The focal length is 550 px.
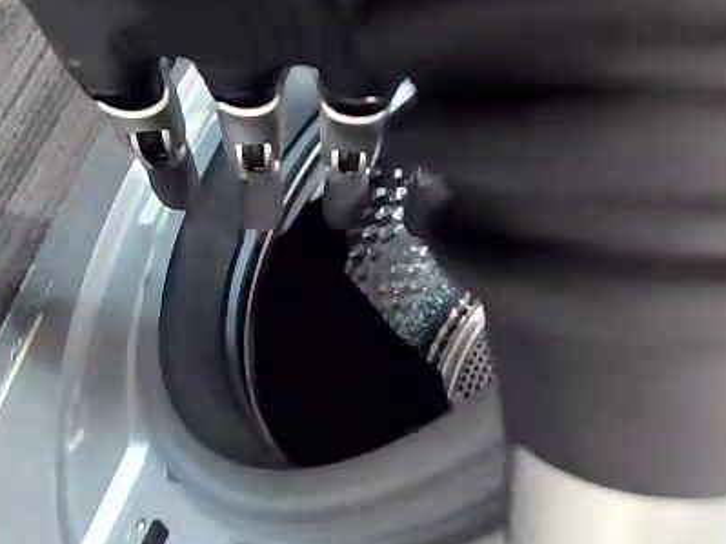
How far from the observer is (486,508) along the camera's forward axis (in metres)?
0.138

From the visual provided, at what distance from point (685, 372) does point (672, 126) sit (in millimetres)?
21

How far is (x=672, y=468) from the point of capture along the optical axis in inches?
2.14

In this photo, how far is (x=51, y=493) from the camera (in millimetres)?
306

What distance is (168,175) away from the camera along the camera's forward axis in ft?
0.521

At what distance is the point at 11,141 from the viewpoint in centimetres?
52.4

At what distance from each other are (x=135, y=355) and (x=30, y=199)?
0.321 meters

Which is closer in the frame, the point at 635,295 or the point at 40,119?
the point at 635,295

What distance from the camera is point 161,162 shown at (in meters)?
0.152

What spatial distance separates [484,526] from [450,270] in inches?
3.89

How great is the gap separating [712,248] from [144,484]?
26.6cm

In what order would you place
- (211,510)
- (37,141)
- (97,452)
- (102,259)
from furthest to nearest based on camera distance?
(37,141) > (102,259) > (97,452) > (211,510)

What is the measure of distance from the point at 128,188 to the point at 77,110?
0.192m

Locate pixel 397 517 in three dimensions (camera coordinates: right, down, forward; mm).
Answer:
(10, 71, 155)

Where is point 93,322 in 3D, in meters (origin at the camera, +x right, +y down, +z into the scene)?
(-0.194, 0.037, 0.380)

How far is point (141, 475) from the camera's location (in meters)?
0.258

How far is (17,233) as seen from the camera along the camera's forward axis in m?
0.534

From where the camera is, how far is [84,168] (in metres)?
0.553

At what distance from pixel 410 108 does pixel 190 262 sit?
314 millimetres

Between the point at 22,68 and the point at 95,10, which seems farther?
the point at 22,68

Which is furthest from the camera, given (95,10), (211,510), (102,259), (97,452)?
(102,259)

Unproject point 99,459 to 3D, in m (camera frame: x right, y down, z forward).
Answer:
(-0.147, 0.105, 0.290)

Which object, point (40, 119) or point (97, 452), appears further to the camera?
point (40, 119)
